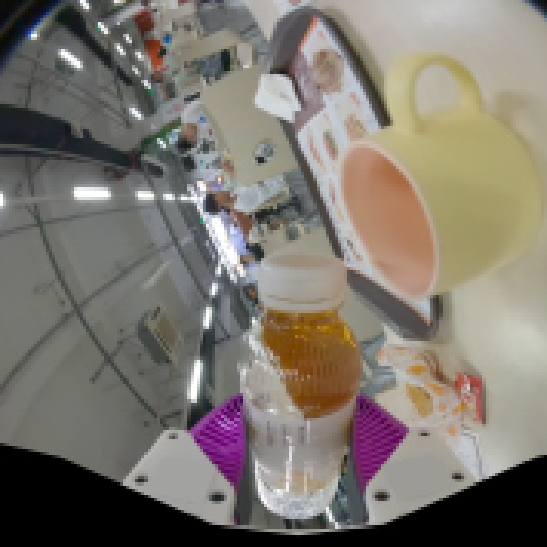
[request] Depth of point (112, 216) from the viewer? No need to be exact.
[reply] That's 5159 mm.
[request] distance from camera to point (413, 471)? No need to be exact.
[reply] Roughly 60 mm.
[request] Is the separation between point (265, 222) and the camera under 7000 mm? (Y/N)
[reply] Y
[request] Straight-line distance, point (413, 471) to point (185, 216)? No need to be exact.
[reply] Close to 8344 mm.
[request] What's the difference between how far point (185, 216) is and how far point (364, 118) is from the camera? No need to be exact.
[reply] Around 7524 mm deeper.
